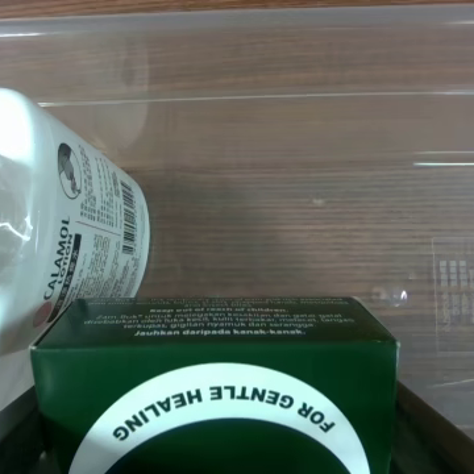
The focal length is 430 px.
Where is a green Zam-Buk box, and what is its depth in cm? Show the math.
Location: (217, 383)
Endpoints: (36, 385), (395, 385)
Size in the image = 395 - 36 = 359 px
Physical size ≈ 6.0 cm
Distance = focal length · physical size / size in the image = 430 · 6.0 / 359 = 7.2 cm
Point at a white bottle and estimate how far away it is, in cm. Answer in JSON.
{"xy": [16, 235], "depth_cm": 8.5}
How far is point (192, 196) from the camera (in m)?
0.189
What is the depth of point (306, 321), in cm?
7.7
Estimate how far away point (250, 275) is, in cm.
18.5
